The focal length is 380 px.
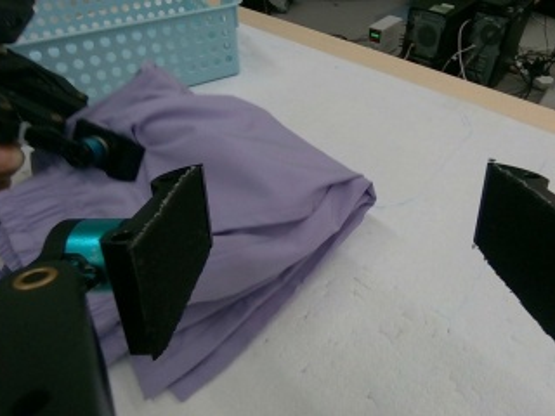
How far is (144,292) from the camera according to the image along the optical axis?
3.07 inches

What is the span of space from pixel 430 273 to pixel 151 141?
0.695 feet

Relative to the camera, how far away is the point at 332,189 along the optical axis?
0.27 meters

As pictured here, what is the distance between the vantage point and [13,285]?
68 mm

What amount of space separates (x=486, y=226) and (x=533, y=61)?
2084mm

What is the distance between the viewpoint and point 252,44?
530 mm

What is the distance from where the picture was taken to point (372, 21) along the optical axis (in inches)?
89.80

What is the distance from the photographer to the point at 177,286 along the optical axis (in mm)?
93

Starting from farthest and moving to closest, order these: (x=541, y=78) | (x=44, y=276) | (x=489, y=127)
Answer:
(x=541, y=78) > (x=489, y=127) > (x=44, y=276)

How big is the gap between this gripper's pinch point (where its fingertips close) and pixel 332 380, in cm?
13.3

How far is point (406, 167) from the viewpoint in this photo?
32.8 centimetres

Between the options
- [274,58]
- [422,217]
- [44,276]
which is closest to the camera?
[44,276]

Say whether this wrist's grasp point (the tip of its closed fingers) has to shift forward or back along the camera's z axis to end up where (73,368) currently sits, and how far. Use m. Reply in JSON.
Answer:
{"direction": "back", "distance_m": 0.060}

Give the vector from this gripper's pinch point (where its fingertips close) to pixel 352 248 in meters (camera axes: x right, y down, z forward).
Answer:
(0.035, 0.023, 0.159)

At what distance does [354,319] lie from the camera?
0.761 ft

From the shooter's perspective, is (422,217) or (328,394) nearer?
(328,394)

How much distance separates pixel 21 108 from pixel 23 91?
0.099ft

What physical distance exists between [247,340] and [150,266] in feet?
0.53

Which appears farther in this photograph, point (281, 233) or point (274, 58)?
point (274, 58)

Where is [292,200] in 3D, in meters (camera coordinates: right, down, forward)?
(0.010, -0.005, 0.247)

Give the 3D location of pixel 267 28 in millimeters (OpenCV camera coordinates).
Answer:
(-14, -278, 585)

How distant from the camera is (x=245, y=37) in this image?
1.794 ft

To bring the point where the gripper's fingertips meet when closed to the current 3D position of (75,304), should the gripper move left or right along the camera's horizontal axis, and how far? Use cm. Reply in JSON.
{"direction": "left", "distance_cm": 5.1}

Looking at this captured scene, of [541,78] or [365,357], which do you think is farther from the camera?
[541,78]

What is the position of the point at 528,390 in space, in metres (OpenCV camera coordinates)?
(0.138, 0.101, 0.194)

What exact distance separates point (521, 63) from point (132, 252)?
212.0 centimetres

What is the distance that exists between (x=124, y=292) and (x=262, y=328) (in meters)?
0.17
